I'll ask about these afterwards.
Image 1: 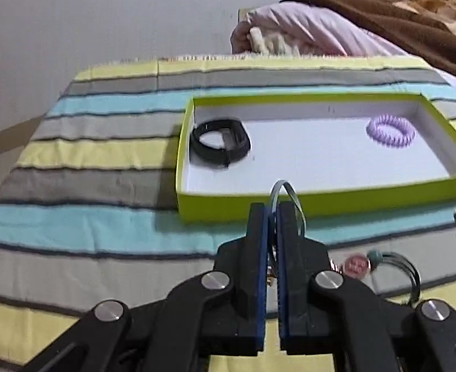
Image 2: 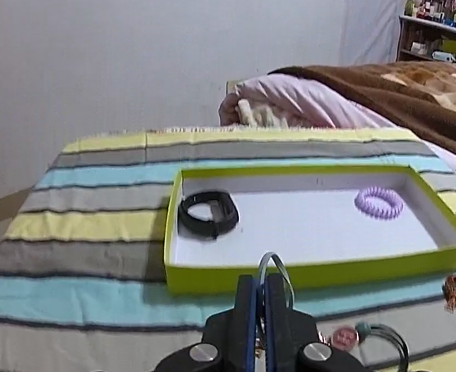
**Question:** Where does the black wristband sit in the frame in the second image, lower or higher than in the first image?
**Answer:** lower

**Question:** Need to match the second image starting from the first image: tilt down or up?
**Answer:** up

